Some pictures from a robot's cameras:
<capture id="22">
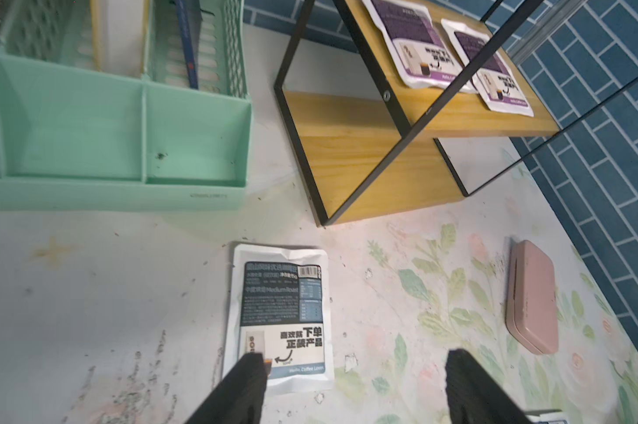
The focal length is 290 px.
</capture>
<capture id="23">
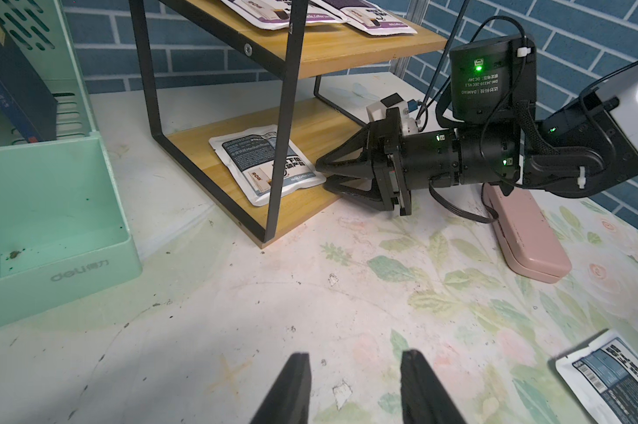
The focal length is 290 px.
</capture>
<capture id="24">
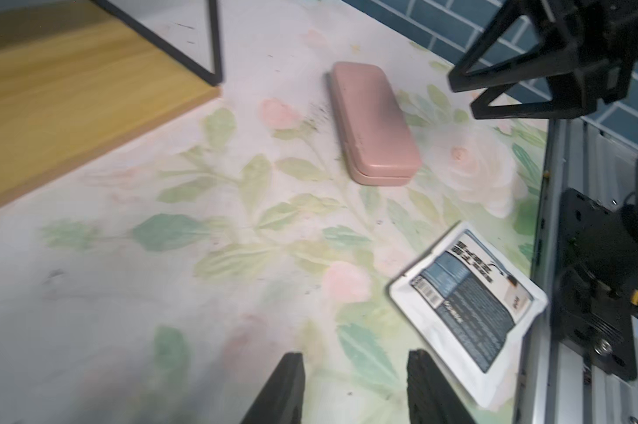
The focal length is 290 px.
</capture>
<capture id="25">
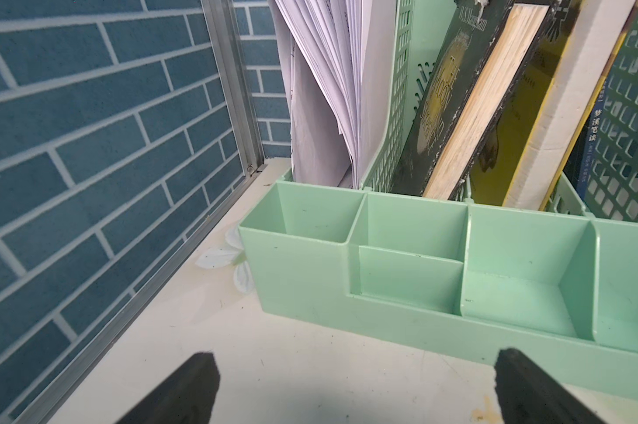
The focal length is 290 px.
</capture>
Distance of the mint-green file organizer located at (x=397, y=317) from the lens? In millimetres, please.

Along the camera's viewing axis, the mint-green file organizer located at (x=397, y=317) is 216 mm out.

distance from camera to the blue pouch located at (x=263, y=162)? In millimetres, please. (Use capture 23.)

The depth at the blue pouch located at (x=263, y=162) is 346 mm.

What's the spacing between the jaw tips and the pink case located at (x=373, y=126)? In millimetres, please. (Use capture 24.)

The pink case located at (x=373, y=126) lies roughly 231 mm from the fingertips.

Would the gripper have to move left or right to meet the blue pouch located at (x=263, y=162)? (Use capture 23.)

To center on the blue pouch located at (x=263, y=162), the arm must translate left.

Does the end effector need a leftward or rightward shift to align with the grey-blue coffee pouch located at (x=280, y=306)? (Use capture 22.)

Relative to the end effector, the grey-blue coffee pouch located at (x=280, y=306) falls on the left.

